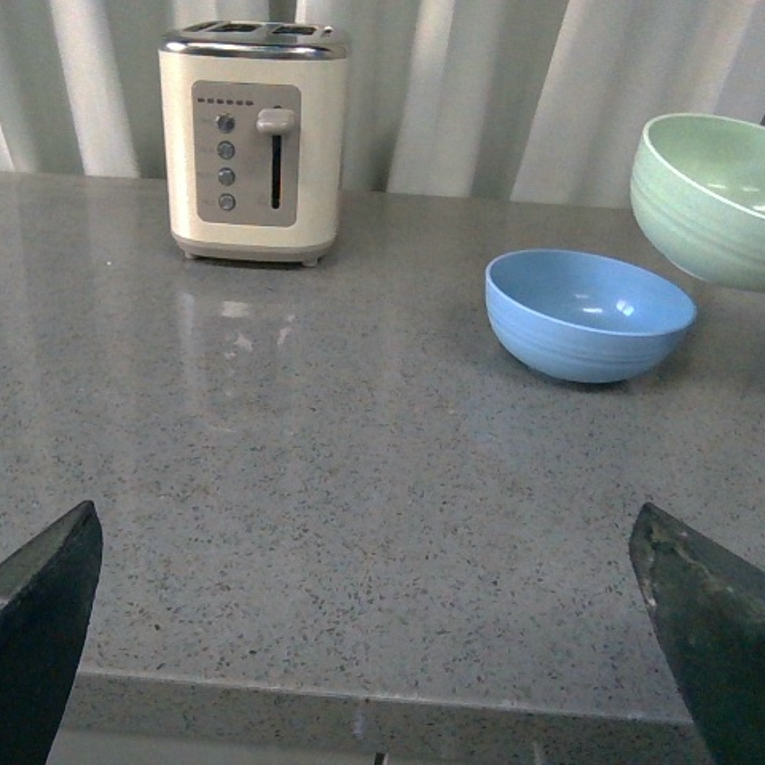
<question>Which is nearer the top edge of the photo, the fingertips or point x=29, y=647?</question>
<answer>The fingertips.</answer>
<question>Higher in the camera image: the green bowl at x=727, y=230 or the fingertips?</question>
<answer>The green bowl at x=727, y=230.</answer>
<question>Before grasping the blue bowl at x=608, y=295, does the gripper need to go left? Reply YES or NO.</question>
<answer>NO.</answer>
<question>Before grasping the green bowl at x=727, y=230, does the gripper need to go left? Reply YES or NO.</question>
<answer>NO.</answer>
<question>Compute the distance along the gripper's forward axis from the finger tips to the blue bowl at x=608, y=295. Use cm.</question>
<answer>36.3 cm.</answer>
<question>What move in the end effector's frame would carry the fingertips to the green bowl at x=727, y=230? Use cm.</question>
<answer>22.3 cm to the right; 2.6 cm down; 26.2 cm forward.</answer>
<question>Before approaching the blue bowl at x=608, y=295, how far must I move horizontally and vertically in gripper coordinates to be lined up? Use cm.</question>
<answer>21.9 cm to the right; 10.3 cm down.</answer>
